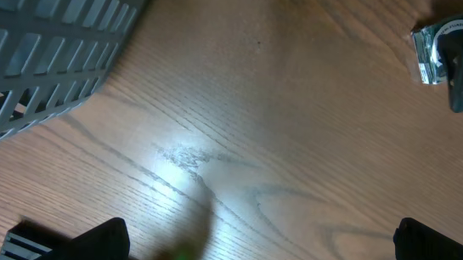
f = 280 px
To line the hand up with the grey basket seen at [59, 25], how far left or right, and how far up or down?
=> left by 11.6 cm, up by 6.1 cm
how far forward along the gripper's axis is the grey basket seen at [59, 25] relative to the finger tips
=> 10.0 cm
